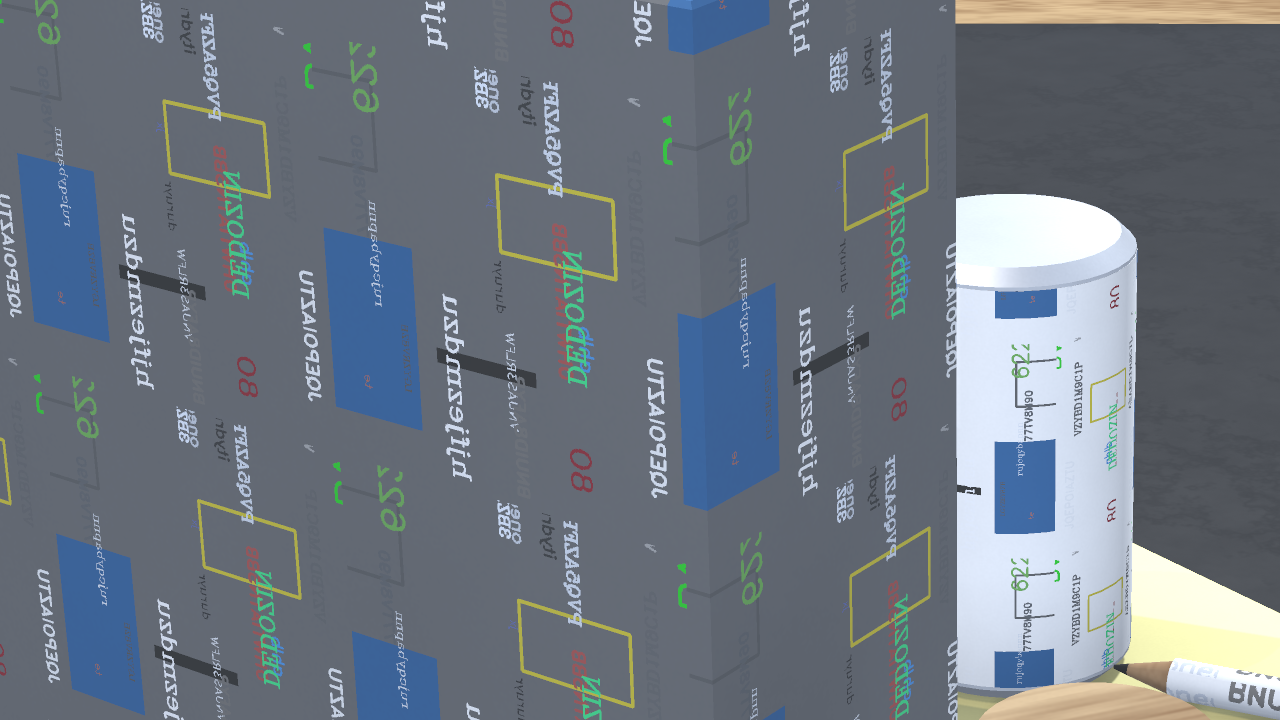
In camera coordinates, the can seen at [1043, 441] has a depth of 92.8 cm.
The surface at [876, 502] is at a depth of 48.2 cm.
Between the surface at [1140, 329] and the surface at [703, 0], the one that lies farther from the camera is the surface at [1140, 329].
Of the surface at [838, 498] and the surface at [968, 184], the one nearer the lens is the surface at [838, 498].
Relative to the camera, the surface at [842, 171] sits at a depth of 46.0 cm.
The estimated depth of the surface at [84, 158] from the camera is 50.4 cm.
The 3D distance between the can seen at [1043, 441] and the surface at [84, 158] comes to 46.3 cm.
